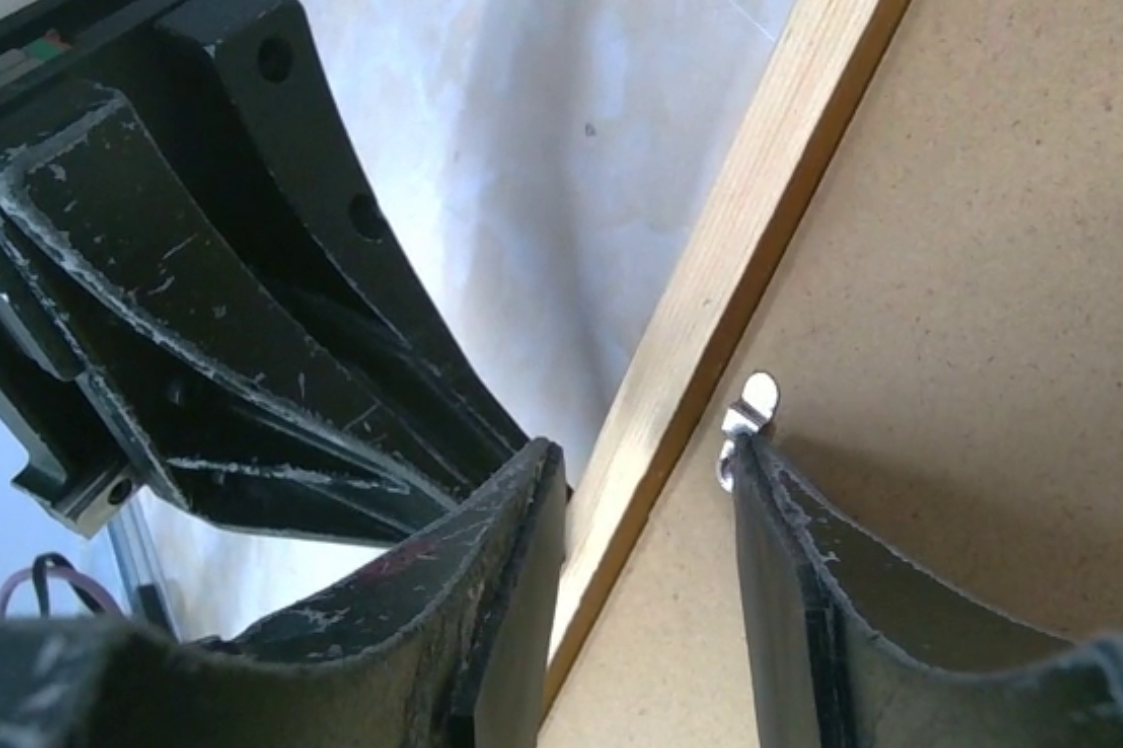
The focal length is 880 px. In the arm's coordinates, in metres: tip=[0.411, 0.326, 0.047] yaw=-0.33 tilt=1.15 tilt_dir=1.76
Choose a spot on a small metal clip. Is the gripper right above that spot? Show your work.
Small metal clip: at (746, 418)
Going straight down, the gripper lands at: (711, 450)
Gap right in the image ~ 0.008 m
Gap up in the image ~ 0.006 m
Image right, in the arm's axes = (cos(yaw), sin(yaw)) = (cos(-0.33), sin(-0.33)) = (0.946, -0.324)
Image up, in the arm's axes = (-sin(yaw), cos(yaw)) = (0.324, 0.946)
Move = gap right * image right + gap up * image up = 0.008 * (0.946, -0.324) + 0.006 * (0.324, 0.946) = (0.010, 0.003) m
Goal = tip + move = (0.411, 0.326) + (0.010, 0.003) = (0.421, 0.329) m
Length of the move = sqrt(0.010**2 + 0.003**2) = 0.010 m
Lined up (within 0.02 m)? 0.010 < 0.02, so yes
